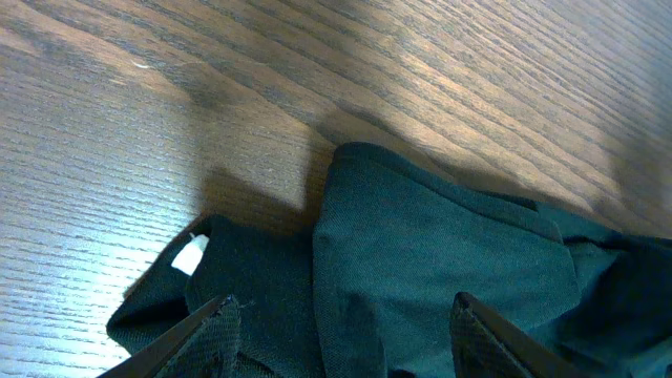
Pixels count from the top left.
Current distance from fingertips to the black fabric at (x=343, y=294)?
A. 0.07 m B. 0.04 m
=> A
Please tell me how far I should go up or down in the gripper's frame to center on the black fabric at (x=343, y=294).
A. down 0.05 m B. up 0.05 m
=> A
